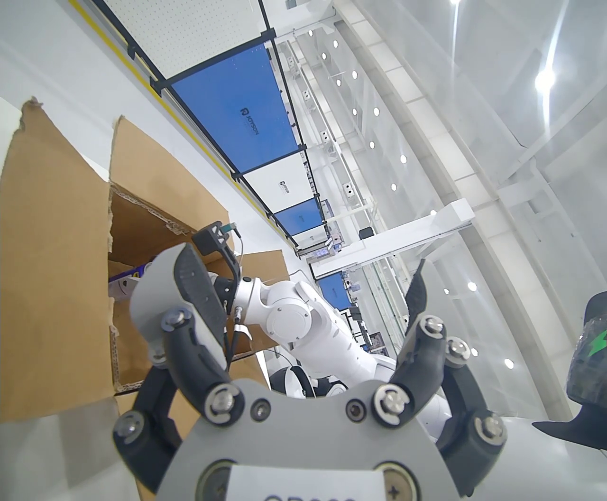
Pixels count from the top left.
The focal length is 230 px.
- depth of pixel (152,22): 5 feet.
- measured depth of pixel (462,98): 14 feet.
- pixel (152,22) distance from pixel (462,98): 17 feet.
